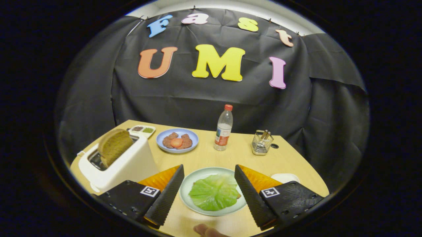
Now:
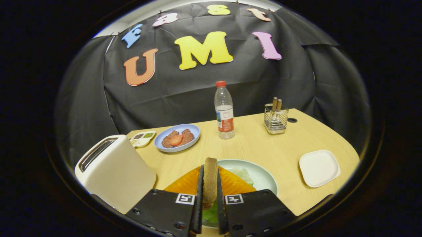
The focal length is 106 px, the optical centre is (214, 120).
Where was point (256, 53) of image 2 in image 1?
[264, 79]
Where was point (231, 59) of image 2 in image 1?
[240, 79]
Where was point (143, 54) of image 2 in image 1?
[162, 49]
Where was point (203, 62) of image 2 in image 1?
[215, 75]
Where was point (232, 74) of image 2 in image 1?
[236, 94]
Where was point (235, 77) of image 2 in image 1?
[238, 97]
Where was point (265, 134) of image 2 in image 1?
[250, 153]
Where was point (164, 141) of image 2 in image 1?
[164, 140]
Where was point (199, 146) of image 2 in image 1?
[196, 152]
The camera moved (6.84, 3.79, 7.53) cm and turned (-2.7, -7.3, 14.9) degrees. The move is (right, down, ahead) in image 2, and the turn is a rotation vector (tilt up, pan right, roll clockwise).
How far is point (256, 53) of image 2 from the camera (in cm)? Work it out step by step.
Match in image 1: (264, 79)
Lens distortion: too large to triangulate
Estimated depth ≈ 54.1 cm
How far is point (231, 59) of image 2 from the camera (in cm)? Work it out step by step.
Match in image 1: (240, 79)
Lens distortion: too large to triangulate
Estimated depth ≈ 56.9 cm
